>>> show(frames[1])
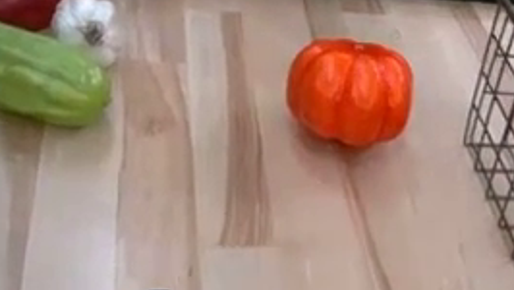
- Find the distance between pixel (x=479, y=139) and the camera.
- I'd estimate 17.3 inches.
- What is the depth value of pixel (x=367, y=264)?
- Roughly 13.9 inches from the viewpoint.
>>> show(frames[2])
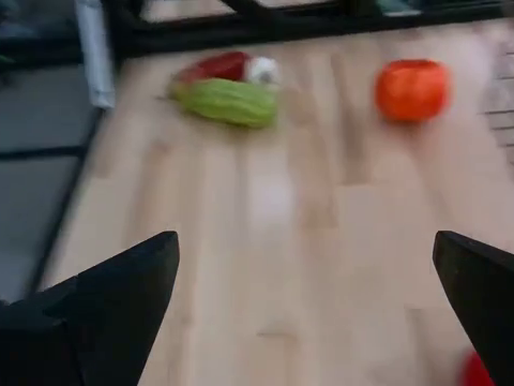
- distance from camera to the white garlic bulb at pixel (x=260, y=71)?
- Around 16.6 inches.
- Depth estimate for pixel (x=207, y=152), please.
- Close to 16.1 inches.
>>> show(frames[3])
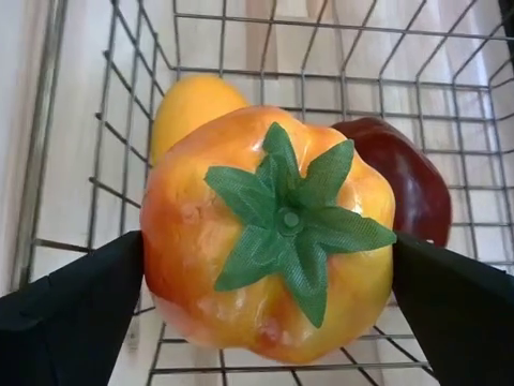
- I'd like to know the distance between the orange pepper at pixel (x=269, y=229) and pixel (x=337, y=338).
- ~1.3 inches
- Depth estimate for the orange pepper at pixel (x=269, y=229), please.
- Maybe 3.3 inches.
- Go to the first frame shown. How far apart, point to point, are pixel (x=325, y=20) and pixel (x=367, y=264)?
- I'd say 9.9 inches.
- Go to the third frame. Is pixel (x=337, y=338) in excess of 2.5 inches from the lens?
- Yes
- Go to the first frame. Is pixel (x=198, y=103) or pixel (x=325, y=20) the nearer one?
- Going with pixel (x=198, y=103).
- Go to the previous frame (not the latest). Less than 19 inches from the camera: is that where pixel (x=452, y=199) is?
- Yes
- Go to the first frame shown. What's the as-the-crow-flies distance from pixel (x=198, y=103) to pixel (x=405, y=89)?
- Estimated: 5.5 inches.
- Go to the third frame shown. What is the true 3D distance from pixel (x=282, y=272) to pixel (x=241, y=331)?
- Looks like 0.7 inches.
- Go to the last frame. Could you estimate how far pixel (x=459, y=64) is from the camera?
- The camera is 10.5 inches from pixel (x=459, y=64).
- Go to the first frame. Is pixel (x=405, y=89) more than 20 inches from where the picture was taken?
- No
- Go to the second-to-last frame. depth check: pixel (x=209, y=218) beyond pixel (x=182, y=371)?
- Yes
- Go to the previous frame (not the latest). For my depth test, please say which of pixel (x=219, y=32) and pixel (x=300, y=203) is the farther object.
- That would be pixel (x=219, y=32).
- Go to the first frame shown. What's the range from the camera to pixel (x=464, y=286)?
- It's about 13.6 inches away.
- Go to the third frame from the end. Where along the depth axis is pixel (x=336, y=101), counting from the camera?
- I'd say 15.1 inches.
